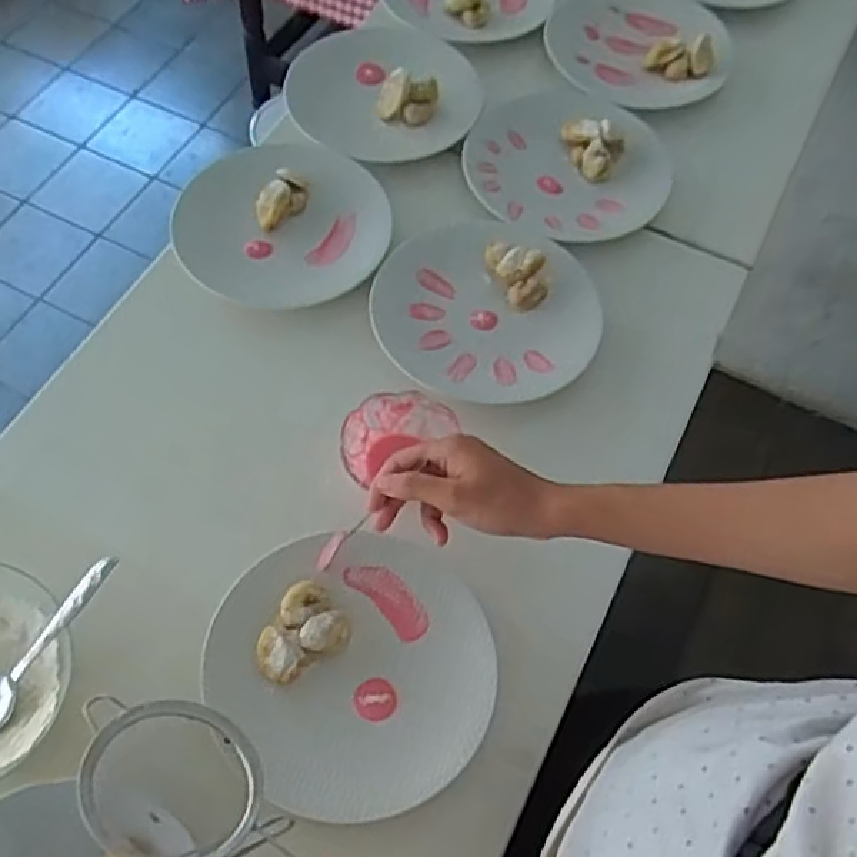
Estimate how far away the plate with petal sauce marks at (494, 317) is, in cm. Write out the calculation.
Edges: (368, 314), (602, 314)
Physical size ≈ 21.1 cm
Size in the image = 602 - 368 = 234 px
Focal length ≈ 820 px
Depth = focal length × physical size / size in the image = 820 × 21.1 / 234 = 73.9 cm
